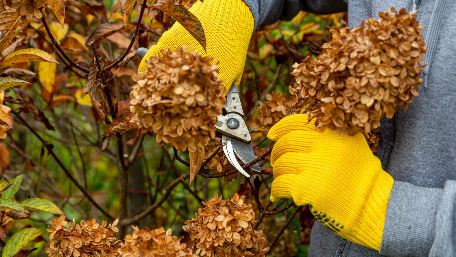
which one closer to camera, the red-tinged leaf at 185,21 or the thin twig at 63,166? The red-tinged leaf.
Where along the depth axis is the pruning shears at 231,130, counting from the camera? 56.0 cm.
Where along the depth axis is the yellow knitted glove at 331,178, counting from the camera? 49.3 cm.
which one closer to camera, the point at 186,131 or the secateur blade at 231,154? The point at 186,131.
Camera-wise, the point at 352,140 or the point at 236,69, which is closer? The point at 352,140.
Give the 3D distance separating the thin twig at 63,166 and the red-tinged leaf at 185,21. 32.0 cm.
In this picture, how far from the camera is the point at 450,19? 50.9 cm.
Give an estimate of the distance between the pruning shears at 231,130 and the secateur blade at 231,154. 2.7 cm.
